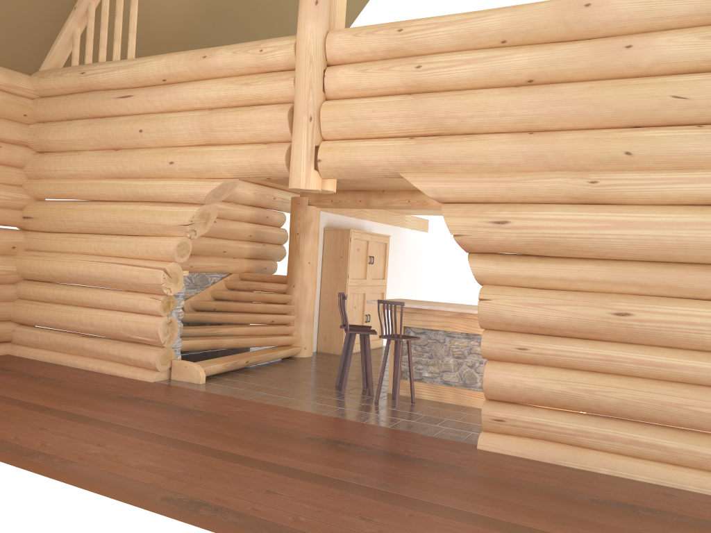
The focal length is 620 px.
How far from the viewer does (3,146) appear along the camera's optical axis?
928cm

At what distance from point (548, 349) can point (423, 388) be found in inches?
106

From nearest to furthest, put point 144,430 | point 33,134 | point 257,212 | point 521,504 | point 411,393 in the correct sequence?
point 521,504
point 144,430
point 411,393
point 33,134
point 257,212

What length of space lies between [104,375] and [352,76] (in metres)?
5.26

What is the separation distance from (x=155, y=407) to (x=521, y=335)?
4.09 meters

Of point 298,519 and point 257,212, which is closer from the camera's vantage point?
point 298,519

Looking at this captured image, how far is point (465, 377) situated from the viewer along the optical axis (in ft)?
26.4

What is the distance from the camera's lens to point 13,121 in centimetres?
952

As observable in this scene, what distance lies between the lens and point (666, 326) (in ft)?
17.8

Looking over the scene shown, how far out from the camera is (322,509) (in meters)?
4.38

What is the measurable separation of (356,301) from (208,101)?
209 inches

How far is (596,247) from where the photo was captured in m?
5.73

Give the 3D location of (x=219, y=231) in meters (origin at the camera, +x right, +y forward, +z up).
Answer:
(-2.45, 11.04, 0.63)

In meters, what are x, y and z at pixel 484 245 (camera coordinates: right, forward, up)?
(1.31, 6.23, 0.21)

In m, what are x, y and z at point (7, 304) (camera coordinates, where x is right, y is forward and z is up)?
(-5.44, 9.63, -0.59)

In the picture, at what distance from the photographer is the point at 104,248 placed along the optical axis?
8931 mm

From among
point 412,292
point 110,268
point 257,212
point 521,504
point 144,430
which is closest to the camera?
point 521,504

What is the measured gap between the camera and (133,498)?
4.37 metres

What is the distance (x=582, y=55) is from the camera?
5890 millimetres

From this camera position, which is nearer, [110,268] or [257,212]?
[110,268]

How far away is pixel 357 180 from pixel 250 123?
2.28 m

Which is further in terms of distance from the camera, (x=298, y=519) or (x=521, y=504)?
(x=521, y=504)

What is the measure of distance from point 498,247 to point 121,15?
668cm
